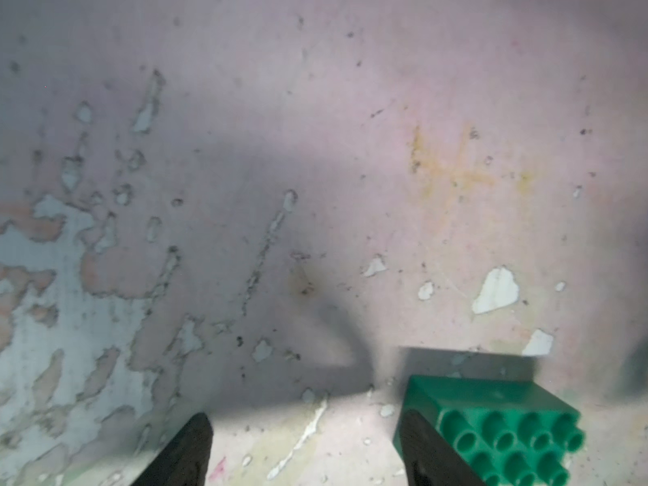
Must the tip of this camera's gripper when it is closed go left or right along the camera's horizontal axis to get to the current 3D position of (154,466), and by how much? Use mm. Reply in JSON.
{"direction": "left", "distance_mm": 36}

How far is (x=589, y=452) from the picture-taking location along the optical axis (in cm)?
14.3

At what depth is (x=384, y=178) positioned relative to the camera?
0.302ft

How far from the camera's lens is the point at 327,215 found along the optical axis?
0.089 m

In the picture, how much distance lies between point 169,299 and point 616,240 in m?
0.175

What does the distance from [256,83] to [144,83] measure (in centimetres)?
2.9

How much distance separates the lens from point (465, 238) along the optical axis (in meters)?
0.104

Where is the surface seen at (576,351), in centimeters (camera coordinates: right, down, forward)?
(11.3, 4.6, 12.8)

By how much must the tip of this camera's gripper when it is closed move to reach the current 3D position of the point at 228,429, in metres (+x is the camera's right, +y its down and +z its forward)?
(-0.028, 0.006, 0.000)

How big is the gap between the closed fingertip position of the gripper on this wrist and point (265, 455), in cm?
2.5

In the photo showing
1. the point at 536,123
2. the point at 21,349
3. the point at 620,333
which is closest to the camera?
the point at 21,349

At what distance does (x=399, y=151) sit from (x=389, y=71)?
0.022 meters

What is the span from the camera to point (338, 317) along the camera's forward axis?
0.096 meters

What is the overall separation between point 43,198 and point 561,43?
6.48 inches

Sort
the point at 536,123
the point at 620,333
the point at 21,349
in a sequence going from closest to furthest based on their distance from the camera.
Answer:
the point at 21,349
the point at 536,123
the point at 620,333

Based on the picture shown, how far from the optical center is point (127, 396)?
8.1cm

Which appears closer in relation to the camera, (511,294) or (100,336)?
(100,336)

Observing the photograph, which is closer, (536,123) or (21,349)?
(21,349)

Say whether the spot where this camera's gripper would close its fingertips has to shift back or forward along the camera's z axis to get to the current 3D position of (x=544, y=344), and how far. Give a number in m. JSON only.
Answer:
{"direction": "forward", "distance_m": 0.031}

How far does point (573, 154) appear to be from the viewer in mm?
110

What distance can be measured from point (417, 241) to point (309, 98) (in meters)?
0.056

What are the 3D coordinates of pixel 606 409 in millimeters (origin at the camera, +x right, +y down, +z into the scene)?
(140, 77, 141)

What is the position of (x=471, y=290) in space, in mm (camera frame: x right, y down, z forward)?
(56, 18, 108)

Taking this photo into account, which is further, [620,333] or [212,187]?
[620,333]

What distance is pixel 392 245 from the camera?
0.096 m

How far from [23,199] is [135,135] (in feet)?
0.108

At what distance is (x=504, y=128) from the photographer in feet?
0.329
